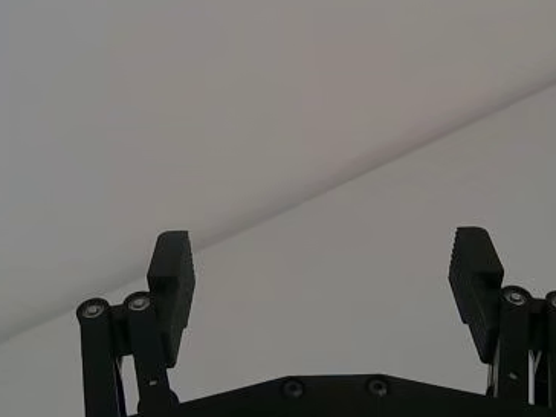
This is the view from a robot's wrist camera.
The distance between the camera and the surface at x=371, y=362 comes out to 298 millimeters.
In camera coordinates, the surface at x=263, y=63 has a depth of 363 millimeters.
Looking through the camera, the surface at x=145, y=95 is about 351 millimeters away.
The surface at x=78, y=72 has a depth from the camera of 332 millimeters.
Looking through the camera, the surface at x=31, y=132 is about 343 millimeters away.
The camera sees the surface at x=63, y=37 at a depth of 320 millimeters.
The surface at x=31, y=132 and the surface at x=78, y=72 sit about 45 millimeters from each other.
